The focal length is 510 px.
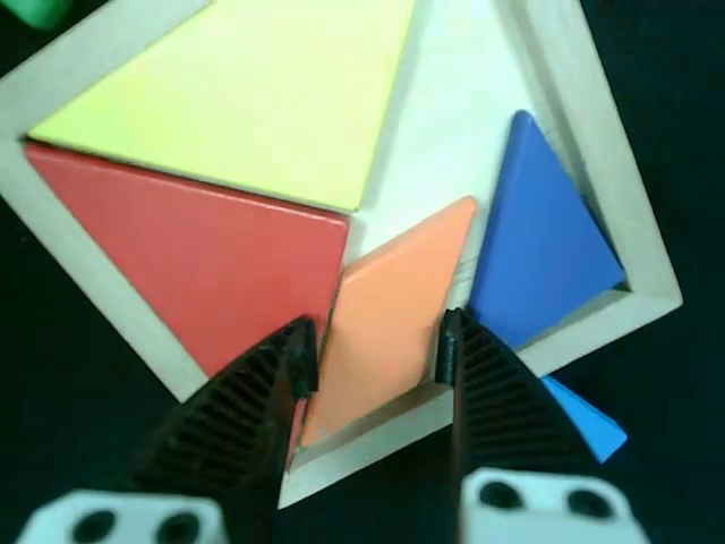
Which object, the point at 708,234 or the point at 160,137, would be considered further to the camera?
the point at 708,234

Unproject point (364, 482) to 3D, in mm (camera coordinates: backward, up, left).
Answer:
(-150, -63, -2)

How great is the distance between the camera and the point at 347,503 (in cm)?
15.3

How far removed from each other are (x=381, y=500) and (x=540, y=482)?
0.287 ft

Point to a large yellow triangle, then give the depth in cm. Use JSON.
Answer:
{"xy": [250, 92], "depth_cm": 10.6}

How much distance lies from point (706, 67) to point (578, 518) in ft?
0.333

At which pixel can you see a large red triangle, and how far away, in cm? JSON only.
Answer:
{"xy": [194, 261], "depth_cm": 11.8}

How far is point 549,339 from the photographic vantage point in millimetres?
130

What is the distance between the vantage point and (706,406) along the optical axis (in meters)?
0.148

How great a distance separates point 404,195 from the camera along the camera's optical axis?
0.392 feet

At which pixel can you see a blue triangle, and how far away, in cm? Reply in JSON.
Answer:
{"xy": [544, 251], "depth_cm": 12.5}

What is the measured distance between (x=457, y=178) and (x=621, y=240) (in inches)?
1.69

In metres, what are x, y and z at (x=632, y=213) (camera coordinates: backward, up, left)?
(-0.123, 0.012, -0.066)

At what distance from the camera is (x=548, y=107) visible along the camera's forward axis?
0.368 ft

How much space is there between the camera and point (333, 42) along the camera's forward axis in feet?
0.340

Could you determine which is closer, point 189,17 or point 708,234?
point 189,17

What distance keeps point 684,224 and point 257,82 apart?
0.107m

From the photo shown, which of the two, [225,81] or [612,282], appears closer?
[225,81]

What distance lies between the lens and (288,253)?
11.9 cm

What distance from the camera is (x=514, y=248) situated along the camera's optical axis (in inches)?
4.88
